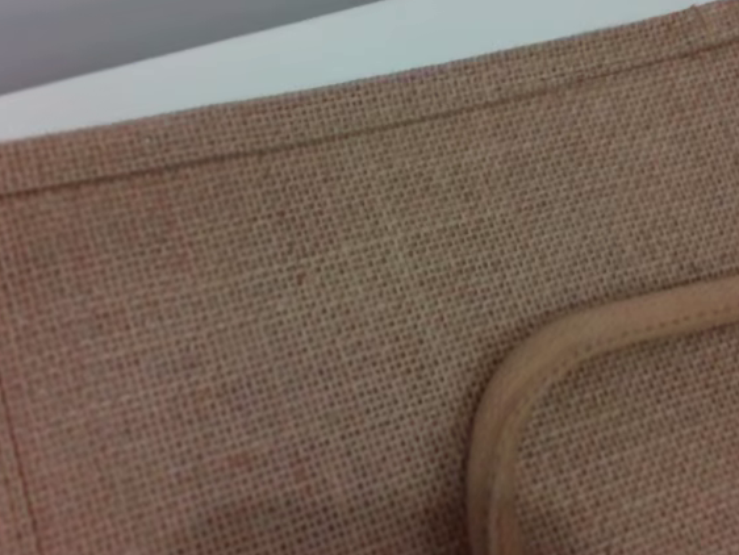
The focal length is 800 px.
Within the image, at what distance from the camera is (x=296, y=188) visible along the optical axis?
237 millimetres

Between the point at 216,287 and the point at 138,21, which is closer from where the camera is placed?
the point at 216,287

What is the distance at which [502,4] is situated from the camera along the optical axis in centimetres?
29.3

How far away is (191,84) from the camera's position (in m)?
0.249

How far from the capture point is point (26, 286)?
0.683ft

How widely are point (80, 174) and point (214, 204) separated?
0.037 m

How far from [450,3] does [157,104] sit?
113 mm

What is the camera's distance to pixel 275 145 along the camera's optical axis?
0.780 ft

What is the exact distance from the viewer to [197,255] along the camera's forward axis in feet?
0.727

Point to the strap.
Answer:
[535,391]

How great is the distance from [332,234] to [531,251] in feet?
0.201

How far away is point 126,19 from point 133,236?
0.087 m

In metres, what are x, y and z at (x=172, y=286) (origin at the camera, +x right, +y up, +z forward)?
(-0.053, -0.002, 0.216)

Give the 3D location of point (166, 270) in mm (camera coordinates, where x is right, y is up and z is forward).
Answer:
(-55, 2, 218)

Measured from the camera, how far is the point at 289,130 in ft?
0.788

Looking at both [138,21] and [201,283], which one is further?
[138,21]

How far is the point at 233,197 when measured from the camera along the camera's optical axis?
23.1cm
